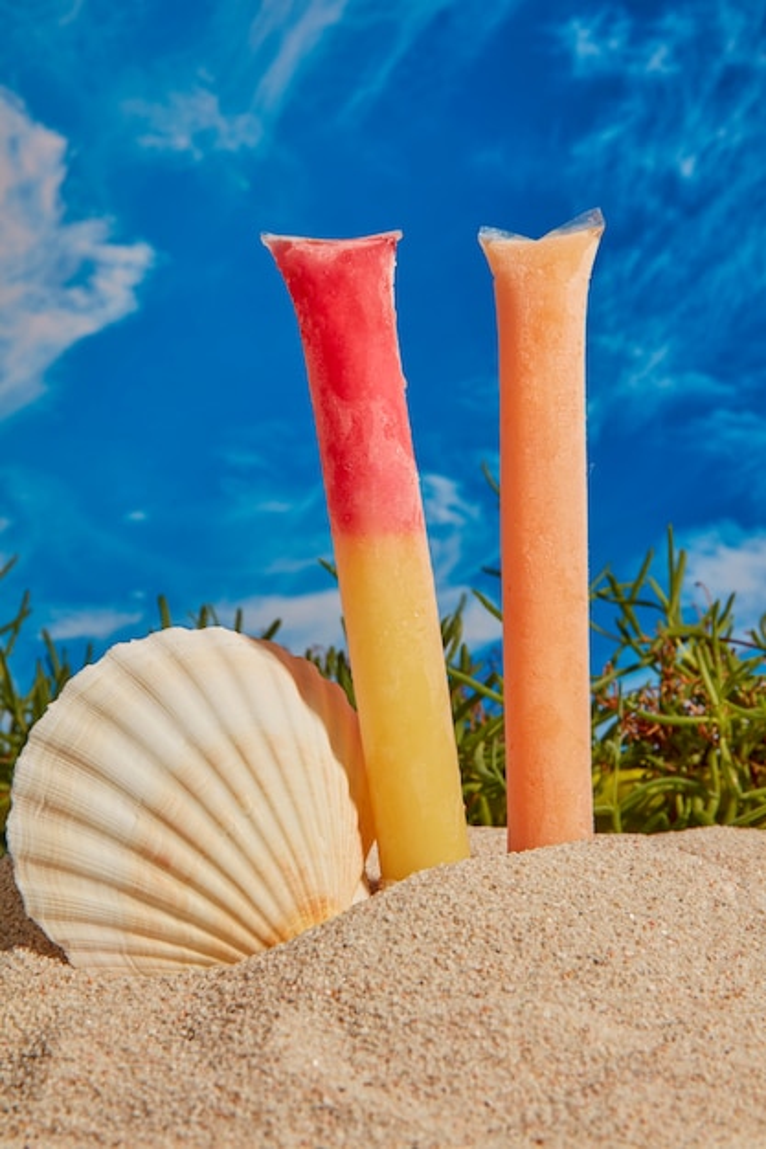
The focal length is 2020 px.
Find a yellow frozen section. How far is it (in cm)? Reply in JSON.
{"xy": [401, 702], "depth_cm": 62.4}
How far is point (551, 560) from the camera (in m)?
0.635
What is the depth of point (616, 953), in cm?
57.7
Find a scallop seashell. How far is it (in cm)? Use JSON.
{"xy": [188, 803], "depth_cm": 60.9}
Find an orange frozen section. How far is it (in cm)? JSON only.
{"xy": [546, 525], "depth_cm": 63.4}
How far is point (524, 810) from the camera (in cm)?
64.7
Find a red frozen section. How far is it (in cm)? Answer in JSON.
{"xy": [355, 379], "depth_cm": 61.8}
